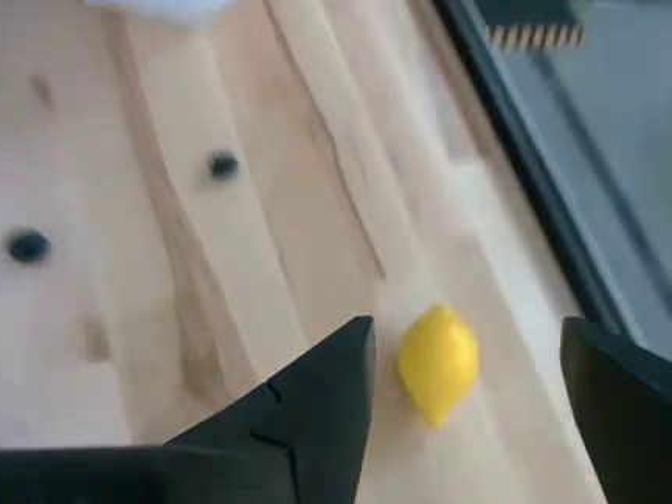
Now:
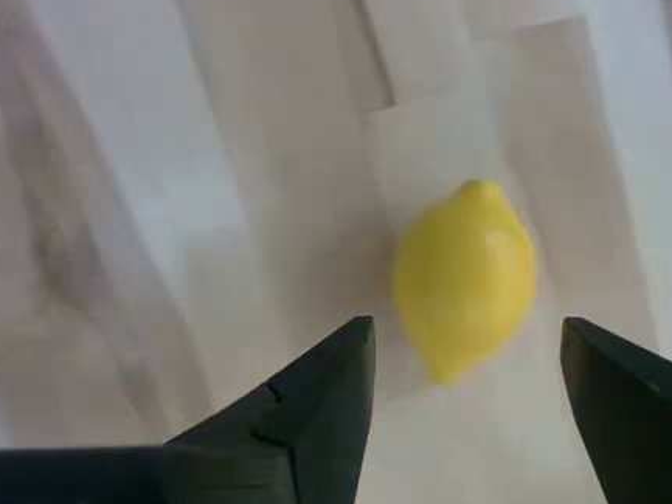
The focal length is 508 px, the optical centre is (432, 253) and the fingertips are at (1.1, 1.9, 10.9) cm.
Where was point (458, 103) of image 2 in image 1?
[418, 274]
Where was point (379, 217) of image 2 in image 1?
[384, 338]
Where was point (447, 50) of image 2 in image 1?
[409, 248]
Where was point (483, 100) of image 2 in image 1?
[431, 272]
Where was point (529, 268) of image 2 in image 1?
[474, 351]
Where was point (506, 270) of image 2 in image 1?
[466, 346]
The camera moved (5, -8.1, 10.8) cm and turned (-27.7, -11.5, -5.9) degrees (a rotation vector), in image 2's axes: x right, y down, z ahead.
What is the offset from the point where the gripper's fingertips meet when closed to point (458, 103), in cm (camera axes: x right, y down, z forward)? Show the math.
In image 1: (418, 274)
Lens distortion: small
Corrected for the turn = (418, 274) rotated by (27.7, 11.5, 5.9) degrees = (539, 14)
Disparity in y = 14 - 103 = -89 px
Pixels from centre = 14 - 253 = -239 px
Depth = (focal length * move down - pixels from centre * move ahead) / disparity = (508 * (-8.1) - (-239) * 10.8) / (-89) = (-4114.8 - (-2581.2)) / (-89) = -1533.6 / (-89) = 17.2 cm
Right of the camera = (x - centre x) * depth / focal length = (458 - 432) * 17.2 / 508 = 0.9 cm
Down from the camera = (y - centre y) * depth / focal length = (103 - 253) * 17.2 / 508 = -5.1 cm
Offset = (right, down, depth) - fingertips = (0.9, -5.1, 17.2) - (1.1, 1.9, 10.9) = (-0.2, -7.0, 6.3) cm
Between the fingers? no
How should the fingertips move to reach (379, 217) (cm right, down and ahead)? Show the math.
In image 1: (384, 338)
Lens distortion: small
Corrected for the turn = (384, 338) rotated by (27.7, 11.5, 5.9) degrees = (493, 85)
Disparity in y = 85 - 217 = -132 px
Pixels from centre = 85 - 253 = -168 px
Depth = (focal length * move down - pixels from centre * move ahead) / disparity = (508 * (-8.1) - (-168) * 10.8) / (-132) = (-4114.8 - (-1814.4)) / (-132) = -2300.4 / (-132) = 17.4 cm
Right of the camera = (x - centre x) * depth / focal length = (379 - 432) * 17.4 / 508 = -1.8 cm
Down from the camera = (y - centre y) * depth / focal length = (217 - 253) * 17.4 / 508 = -1.2 cm
Offset = (right, down, depth) - fingertips = (-1.8, -1.2, 17.4) - (1.1, 1.9, 10.9) = (-2.9, -3.1, 6.5) cm
Between the fingers? no
